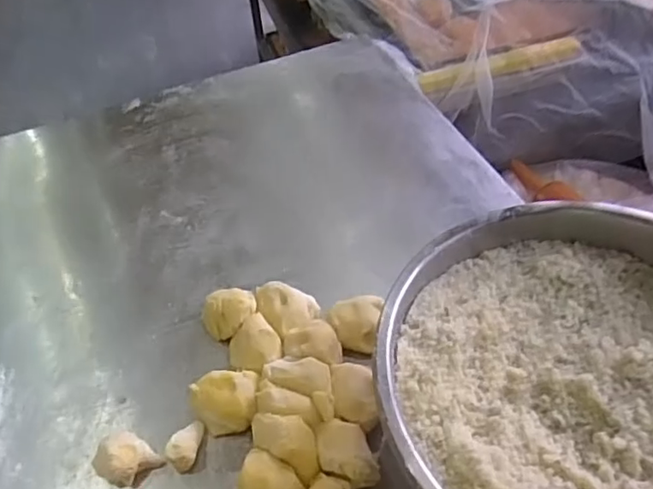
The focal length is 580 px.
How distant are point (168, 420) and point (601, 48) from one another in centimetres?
69.7

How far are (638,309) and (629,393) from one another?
0.08 metres

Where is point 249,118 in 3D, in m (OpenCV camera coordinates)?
(-0.100, -0.163, 0.749)

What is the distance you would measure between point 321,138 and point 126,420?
408mm

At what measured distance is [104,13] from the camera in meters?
2.53

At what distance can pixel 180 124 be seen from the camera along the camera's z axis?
29.47 inches

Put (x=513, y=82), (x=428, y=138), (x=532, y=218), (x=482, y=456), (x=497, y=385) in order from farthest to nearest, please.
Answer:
(x=513, y=82) > (x=428, y=138) > (x=532, y=218) > (x=497, y=385) > (x=482, y=456)

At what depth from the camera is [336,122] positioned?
0.74m

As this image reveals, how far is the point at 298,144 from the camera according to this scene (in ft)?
2.38

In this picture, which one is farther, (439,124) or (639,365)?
(439,124)

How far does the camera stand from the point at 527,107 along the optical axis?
0.81 metres

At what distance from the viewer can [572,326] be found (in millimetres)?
444

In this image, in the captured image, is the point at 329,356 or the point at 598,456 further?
the point at 329,356

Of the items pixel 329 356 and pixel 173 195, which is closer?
pixel 329 356

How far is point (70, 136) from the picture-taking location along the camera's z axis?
211.6 cm

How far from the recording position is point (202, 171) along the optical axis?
0.70m

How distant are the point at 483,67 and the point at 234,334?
20.84 inches

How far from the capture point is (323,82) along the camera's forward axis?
31.01 inches

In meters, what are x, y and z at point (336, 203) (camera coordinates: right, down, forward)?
(0.011, -0.048, 0.670)

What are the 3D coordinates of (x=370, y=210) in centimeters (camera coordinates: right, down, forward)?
(4.8, -3.8, 65.6)

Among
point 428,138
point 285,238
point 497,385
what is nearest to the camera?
point 497,385

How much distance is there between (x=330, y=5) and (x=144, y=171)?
1.739ft

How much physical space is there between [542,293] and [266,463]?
24.4 cm
